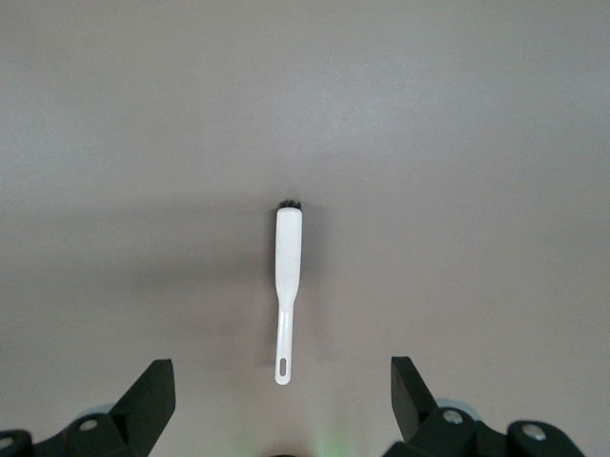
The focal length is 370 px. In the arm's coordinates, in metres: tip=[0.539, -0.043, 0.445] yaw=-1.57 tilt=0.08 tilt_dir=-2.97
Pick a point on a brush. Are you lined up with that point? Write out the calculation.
Brush: at (289, 228)
Going straight down, the gripper lands at: (293, 217)
Offset right in the image ≈ -0.007 m
Offset up in the image ≈ -0.016 m
Image right, in the arm's axes = (cos(yaw), sin(yaw)) = (cos(-1.57), sin(-1.57)) = (0.001, -1.000)
Image up, in the arm's axes = (-sin(yaw), cos(yaw)) = (1.000, 0.001)
Move = offset right × image right + offset up × image up = -0.007 × (0.001, -1.000) + (-0.016) × (1.000, 0.001) = (-0.016, 0.007) m
Goal = tip + move = (0.539, -0.043) + (-0.016, 0.007) = (0.523, -0.036) m
Length of the move = √((-0.016)² + 0.007²) = 0.017 m
Lined up (within 0.02 m)? 0.017 < 0.02, so yes
